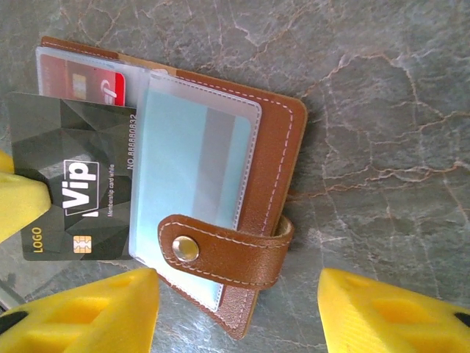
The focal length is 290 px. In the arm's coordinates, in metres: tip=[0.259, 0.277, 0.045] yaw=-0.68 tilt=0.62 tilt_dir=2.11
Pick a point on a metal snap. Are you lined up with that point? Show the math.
Metal snap: pixel (185, 248)
Where the gripper would land if it went straight down: (244, 277)
Error right in the picture ≈ -0.018 m
Error up in the picture ≈ 0.009 m
Picture right, in the arm's axes = (cos(yaw), sin(yaw)) = (cos(-0.68), sin(-0.68)) = (0.778, -0.629)
Picture up, in the arm's axes = (-sin(yaw), cos(yaw)) = (0.629, 0.778)
Move = error right × picture right + error up × picture up = -0.018 × (0.778, -0.629) + 0.009 × (0.629, 0.778) = (-0.008, 0.018) m
New position = tip + move = (0.259, 0.277) + (-0.008, 0.018) = (0.251, 0.295) m
Distance to move = √((-0.008)² + 0.018²) = 0.01970 m
Lined up (within 0.02 m)? 0.01970 < 0.02, so yes
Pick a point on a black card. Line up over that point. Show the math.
Black card: pixel (73, 184)
Where the gripper would land if it went straight down: (244, 277)
Error right in the picture ≈ -0.090 m
Error up in the picture ≈ 0.020 m
Picture right, in the arm's axes = (cos(yaw), sin(yaw)) = (cos(-0.68), sin(-0.68)) = (0.778, -0.629)
Picture up, in the arm's axes = (-sin(yaw), cos(yaw)) = (0.629, 0.778)
Move = error right × picture right + error up × picture up = -0.090 × (0.778, -0.629) + 0.020 × (0.629, 0.778) = (-0.057, 0.072) m
New position = tip + move = (0.259, 0.277) + (-0.057, 0.072) = (0.202, 0.349) m
Distance to move = √((-0.057)² + 0.072²) = 0.092 m
Lined up to begin with (within 0.02 m)? 0.092 ≥ 0.02, so no
